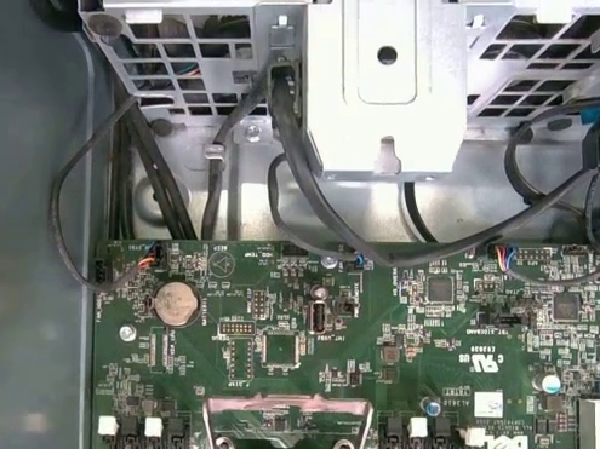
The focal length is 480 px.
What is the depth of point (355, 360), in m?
0.223
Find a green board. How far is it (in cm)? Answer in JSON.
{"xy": [234, 321], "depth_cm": 22.5}
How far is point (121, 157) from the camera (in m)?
0.242
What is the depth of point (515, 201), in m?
0.236
